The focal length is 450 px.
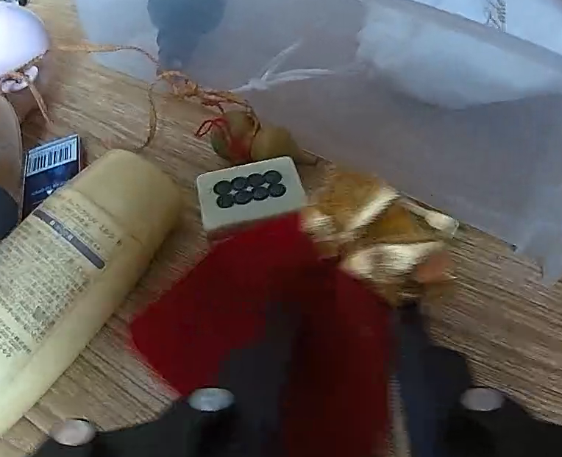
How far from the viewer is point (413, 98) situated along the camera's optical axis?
0.125 meters

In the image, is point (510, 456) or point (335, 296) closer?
point (510, 456)

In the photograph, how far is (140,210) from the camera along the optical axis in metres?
0.140

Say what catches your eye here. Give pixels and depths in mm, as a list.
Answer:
- red velvet pouch (215, 310): 121 mm
- white pouch (480, 36): 95 mm
- gold bow (384, 234): 114 mm

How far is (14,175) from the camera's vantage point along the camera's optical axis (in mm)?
167

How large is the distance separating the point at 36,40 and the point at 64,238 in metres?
0.123

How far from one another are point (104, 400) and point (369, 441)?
0.252ft

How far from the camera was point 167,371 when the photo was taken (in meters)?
0.117

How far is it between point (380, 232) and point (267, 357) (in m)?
0.045

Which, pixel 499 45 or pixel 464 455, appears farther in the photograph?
pixel 499 45

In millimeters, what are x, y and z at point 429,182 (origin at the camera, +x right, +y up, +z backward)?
(50, 15, -148)

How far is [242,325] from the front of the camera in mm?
118

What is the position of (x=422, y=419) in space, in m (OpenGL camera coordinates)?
(0.024, -0.035, -0.073)

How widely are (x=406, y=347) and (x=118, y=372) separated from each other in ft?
0.283

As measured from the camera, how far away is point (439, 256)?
11.1 cm

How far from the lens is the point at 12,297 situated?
0.115 meters

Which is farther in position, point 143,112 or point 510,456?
point 143,112

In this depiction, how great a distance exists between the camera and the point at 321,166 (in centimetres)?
17.3
